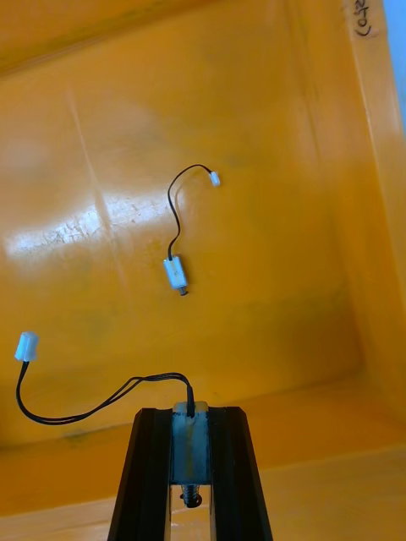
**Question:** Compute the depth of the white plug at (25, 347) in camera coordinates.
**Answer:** The white plug at (25, 347) sits about 25.2 cm away.

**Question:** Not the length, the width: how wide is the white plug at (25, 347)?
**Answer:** It's about 1.5 cm across.

